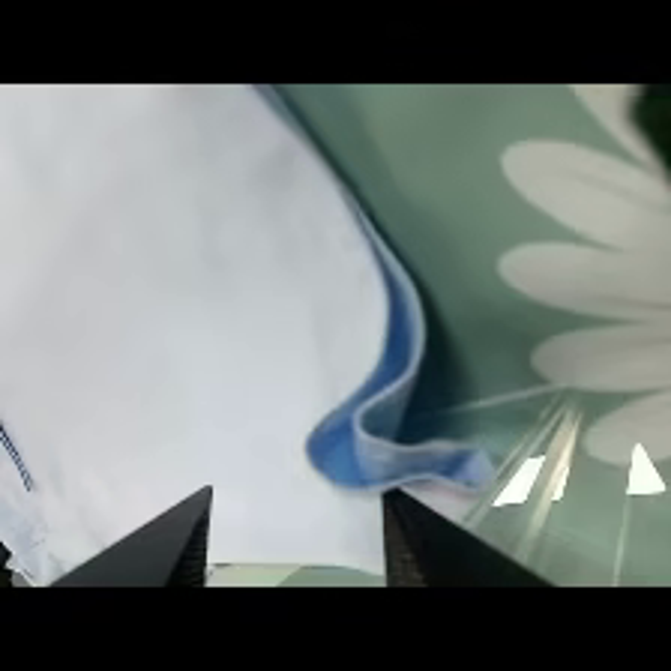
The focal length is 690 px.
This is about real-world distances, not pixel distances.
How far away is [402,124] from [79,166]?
139 mm

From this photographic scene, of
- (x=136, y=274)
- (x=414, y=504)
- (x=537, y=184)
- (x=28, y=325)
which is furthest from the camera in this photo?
(x=28, y=325)

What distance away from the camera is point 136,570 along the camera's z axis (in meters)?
0.137

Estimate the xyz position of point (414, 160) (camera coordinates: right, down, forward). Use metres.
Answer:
(0.026, -0.045, 0.145)

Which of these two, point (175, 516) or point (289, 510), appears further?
point (289, 510)

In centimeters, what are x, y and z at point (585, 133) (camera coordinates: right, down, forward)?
(5.1, -4.1, 11.9)

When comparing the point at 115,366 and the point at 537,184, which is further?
the point at 115,366

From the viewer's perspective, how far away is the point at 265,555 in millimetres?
308

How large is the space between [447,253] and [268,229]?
0.058m

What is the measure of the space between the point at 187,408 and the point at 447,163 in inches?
6.79

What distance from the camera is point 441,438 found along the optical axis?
190 mm

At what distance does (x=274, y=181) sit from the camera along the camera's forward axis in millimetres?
179

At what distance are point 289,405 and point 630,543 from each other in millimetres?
111

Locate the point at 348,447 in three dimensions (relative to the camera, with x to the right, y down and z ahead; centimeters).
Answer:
(1.9, 2.4, 22.2)

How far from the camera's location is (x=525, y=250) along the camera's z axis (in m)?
0.139

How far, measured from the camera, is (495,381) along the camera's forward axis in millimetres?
166

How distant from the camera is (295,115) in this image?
162mm

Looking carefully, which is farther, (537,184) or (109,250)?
(109,250)

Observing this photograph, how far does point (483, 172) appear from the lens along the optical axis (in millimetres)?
136

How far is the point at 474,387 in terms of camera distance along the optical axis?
6.79 inches

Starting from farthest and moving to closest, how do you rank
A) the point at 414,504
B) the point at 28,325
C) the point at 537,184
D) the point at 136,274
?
1. the point at 28,325
2. the point at 136,274
3. the point at 414,504
4. the point at 537,184

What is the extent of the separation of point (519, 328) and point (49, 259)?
212mm

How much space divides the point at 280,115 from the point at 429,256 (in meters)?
0.050
